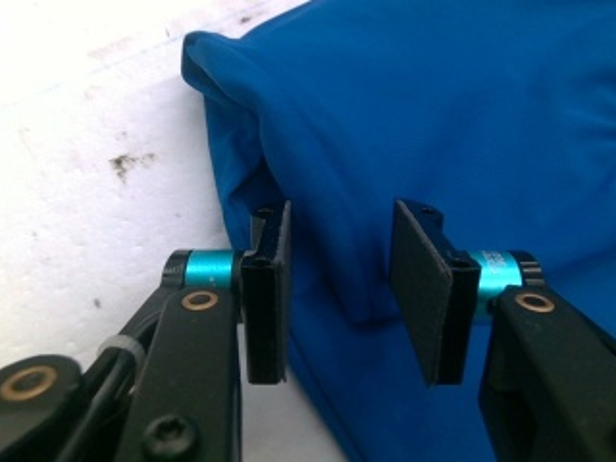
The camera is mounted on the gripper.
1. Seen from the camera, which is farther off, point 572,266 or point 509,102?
point 509,102
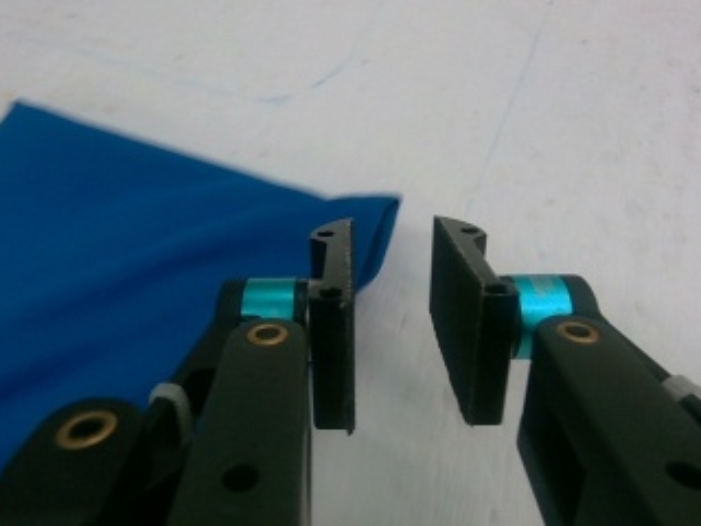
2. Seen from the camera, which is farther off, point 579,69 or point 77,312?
point 579,69
